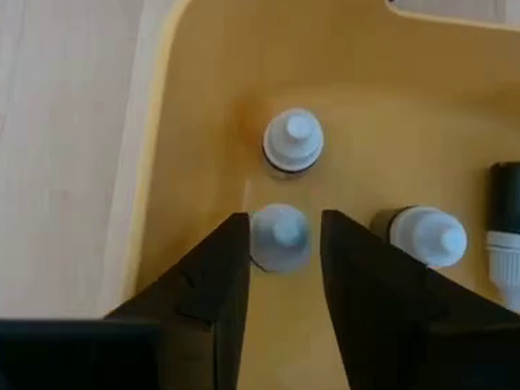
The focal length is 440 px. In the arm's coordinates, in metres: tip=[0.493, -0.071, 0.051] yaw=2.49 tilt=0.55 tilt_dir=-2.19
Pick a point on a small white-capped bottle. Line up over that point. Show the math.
Small white-capped bottle: pixel (294, 132)
Spot straight below the gripper: (288, 234)
Offset right in the image ≈ 0.002 m
Offset up in the image ≈ 0.028 m
Image right, in the arm's axes = (cos(yaw), sin(yaw)) = (cos(2.49), sin(2.49)) = (-0.795, 0.606)
Image up, in the arm's axes = (-sin(yaw), cos(yaw)) = (-0.606, -0.795)
Move = offset right × image right + offset up × image up = 0.002 × (-0.795, 0.606) + 0.028 × (-0.606, -0.795) = (-0.019, -0.021) m
Target = tip + move = (0.493, -0.071) + (-0.019, -0.021) = (0.474, -0.092) m
Distance to move = √((-0.019)² + (-0.021)²) = 0.028 m
Lined up to begin with (within 0.02 m)? 0.028 ≥ 0.02, so no
